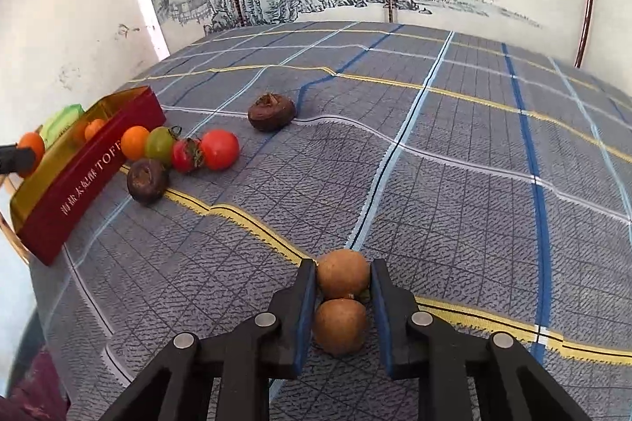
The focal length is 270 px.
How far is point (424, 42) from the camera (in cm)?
38.2
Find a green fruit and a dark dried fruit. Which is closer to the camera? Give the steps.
Green fruit: pixel (161, 140), depth ≈ 18.8 cm
Dark dried fruit: pixel (272, 112), depth ≈ 21.0 cm
Compare the depths: 18.8 < 21.0
Closer to the camera: green fruit
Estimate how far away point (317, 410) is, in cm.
8.9
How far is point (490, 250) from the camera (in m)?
0.129
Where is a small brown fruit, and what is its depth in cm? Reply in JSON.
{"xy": [340, 320], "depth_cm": 9.8}
